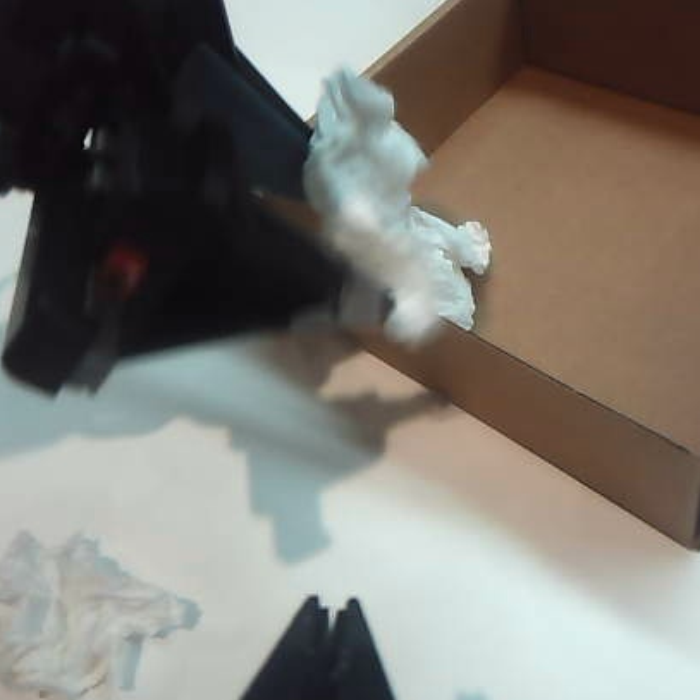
how far sideways is the box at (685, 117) from the tool tip
Use centimetres. Round it. Just the number. Count right as positive.
13

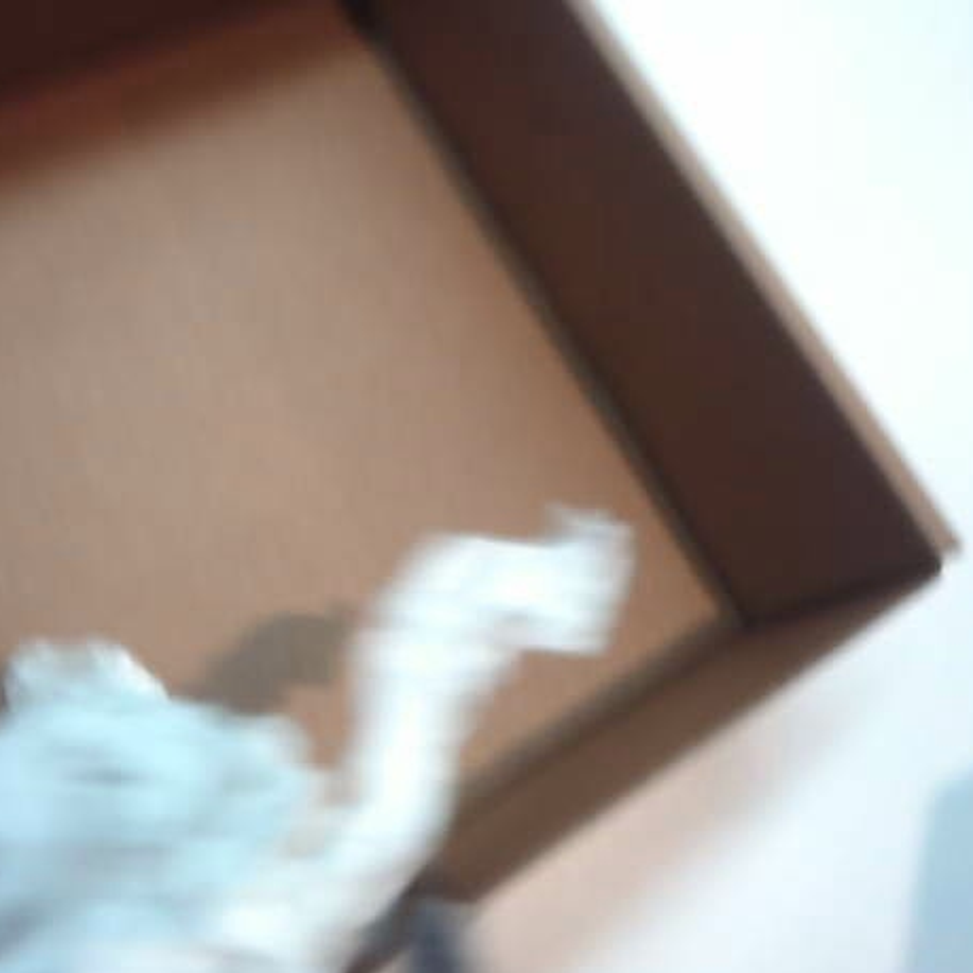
how far sideways is the box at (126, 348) from the tool tip
Use centimetres. Round it. Just the number. Use signs: + is right.
-5

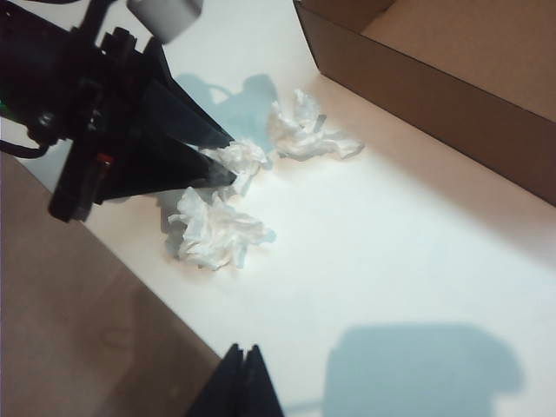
how far sideways is the box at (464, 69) from the tool tip
Use centimetres. Round it. Just the number. Count right as positive.
12

